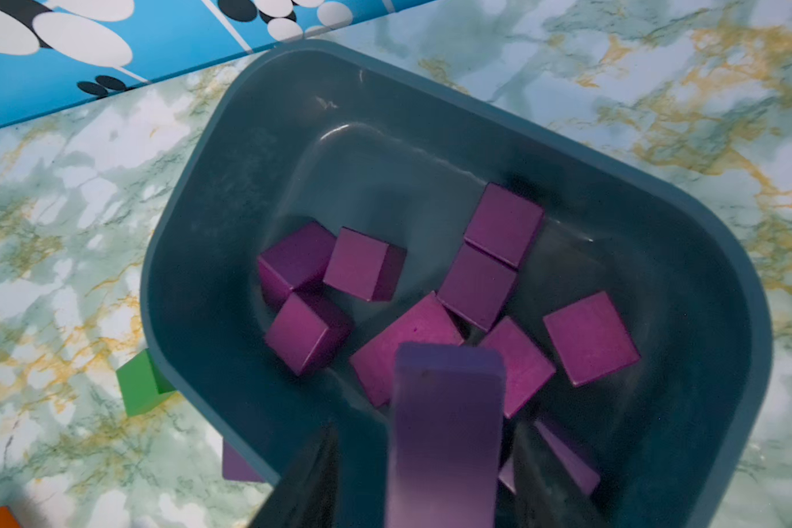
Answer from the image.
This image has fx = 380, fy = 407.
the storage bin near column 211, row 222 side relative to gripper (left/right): left
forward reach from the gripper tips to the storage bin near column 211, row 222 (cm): 13.0
